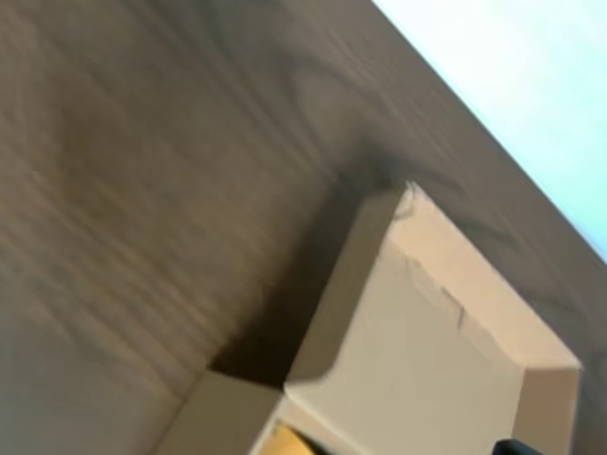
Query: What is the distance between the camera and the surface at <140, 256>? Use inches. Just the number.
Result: 14.2
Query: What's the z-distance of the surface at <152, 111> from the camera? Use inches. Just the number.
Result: 14.7
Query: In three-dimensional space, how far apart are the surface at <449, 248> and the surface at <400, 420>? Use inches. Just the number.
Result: 4.3
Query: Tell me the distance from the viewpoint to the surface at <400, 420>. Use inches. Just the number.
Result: 14.0
